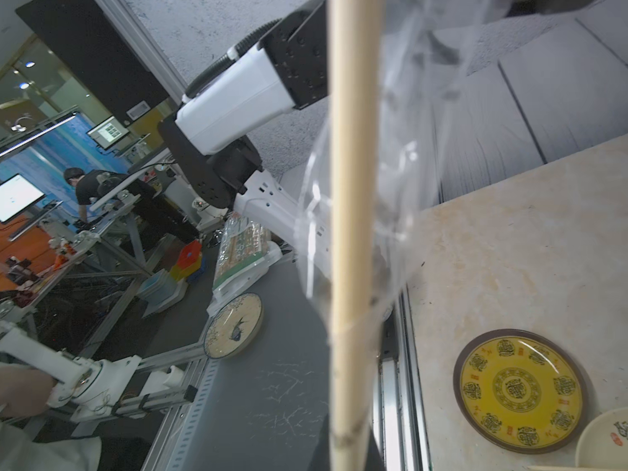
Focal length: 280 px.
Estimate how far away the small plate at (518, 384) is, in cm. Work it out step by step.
True span: about 14.6 cm
Edges: (488, 439), (552, 343)
Span in the image = sqrt((552 - 488)^2 + (439 - 343)^2) = 115 px
Depth = focal length * true span / span in the image = 280 * 14.6 / 115 = 35.5 cm
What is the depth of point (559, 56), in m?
0.516
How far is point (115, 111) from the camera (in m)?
0.677
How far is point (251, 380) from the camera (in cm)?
59.2
